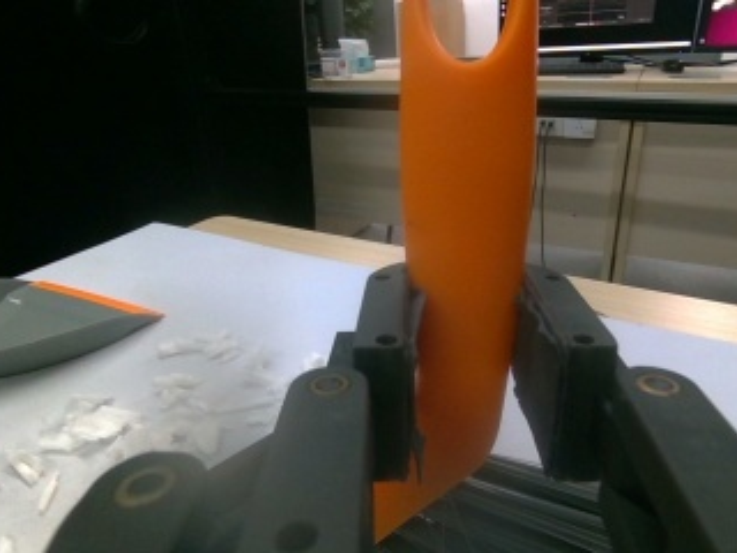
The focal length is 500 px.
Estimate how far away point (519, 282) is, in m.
0.09
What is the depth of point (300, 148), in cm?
137.0
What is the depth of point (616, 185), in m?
1.40
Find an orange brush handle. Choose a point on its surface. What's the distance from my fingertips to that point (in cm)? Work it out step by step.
Where the fingertips would meet: at (458, 305), depth ≈ 11.2 cm
Orange brush handle: at (468, 100), depth ≈ 7.3 cm
Ahead = object depth - fingertip depth = 7.3 - 11.2 = -3.9 cm
Right of the fingertips ≈ -0.2 cm
Down from the fingertips ≈ -3.2 cm
Total distance = √(ahead² + right² + down²) = √((-3.9)² + (-0.2)² + (-3.2)²) = 5.0 cm
